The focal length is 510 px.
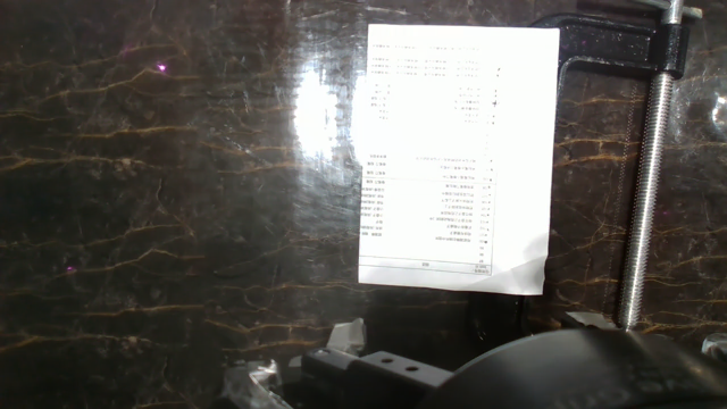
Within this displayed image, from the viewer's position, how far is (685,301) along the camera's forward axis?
0.426 meters

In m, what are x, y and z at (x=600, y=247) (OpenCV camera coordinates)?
(0.189, 0.032, 0.426)

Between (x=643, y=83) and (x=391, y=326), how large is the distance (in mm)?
287

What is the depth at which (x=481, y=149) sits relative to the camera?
419 millimetres

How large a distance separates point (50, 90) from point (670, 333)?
55.0 centimetres

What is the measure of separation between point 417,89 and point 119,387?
1.150ft

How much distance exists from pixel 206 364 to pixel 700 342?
0.411 meters

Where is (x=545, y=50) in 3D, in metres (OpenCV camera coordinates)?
(0.140, -0.126, 0.414)

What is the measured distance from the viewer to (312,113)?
1.392 ft

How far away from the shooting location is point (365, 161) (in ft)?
1.389

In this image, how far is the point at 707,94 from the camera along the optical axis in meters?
0.421

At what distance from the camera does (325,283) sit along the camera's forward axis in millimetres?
428

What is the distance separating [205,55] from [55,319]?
253 mm

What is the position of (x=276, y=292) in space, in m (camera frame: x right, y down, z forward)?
(-0.079, 0.071, 0.429)

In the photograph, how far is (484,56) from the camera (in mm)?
417

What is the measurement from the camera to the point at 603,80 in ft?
1.382

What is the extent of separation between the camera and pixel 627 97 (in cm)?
42.2

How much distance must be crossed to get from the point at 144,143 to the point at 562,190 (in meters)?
0.347
